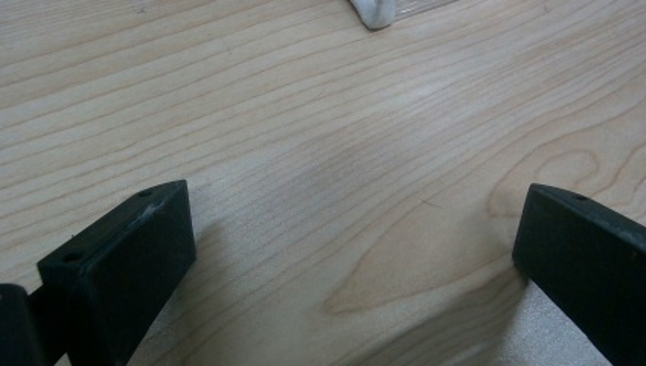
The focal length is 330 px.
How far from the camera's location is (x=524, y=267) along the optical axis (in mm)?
89

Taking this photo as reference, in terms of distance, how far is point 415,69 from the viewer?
12.6cm

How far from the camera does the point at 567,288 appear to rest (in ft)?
0.23

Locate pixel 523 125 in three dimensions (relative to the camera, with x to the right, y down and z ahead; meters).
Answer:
(0.071, -0.020, 0.116)

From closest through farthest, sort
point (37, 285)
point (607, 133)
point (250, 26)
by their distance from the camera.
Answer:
point (37, 285) < point (607, 133) < point (250, 26)

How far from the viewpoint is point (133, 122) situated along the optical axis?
116mm

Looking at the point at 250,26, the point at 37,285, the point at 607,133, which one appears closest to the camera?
the point at 37,285

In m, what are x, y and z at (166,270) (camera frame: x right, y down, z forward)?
(-0.035, 0.020, 0.075)

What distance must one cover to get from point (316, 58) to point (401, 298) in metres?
0.09

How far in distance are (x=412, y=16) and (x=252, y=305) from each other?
12.8 centimetres

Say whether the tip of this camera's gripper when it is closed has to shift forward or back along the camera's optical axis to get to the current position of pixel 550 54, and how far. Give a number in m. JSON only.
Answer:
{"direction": "forward", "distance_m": 0.018}

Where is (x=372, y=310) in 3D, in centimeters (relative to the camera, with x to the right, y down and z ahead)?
(1.4, 3.5, 9.1)

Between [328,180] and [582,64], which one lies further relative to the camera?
[582,64]

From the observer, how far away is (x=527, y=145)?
0.369 feet

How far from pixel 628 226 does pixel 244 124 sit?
105 mm

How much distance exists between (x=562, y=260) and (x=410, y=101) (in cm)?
7.0

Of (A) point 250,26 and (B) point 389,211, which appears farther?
(A) point 250,26

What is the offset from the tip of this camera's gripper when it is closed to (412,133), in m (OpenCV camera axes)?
(0.021, -0.024, 0.002)

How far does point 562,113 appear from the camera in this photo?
11.8 centimetres

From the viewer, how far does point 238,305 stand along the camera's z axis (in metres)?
0.09

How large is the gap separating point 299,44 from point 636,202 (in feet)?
0.42

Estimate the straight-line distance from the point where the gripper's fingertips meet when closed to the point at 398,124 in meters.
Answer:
0.03

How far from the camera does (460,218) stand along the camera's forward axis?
102 millimetres

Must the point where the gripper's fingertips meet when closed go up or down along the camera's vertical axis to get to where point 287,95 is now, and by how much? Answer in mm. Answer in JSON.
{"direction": "up", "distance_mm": 39}

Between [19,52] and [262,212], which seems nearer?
[262,212]

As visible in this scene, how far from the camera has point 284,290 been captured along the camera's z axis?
0.305 ft

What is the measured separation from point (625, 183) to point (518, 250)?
0.160 ft
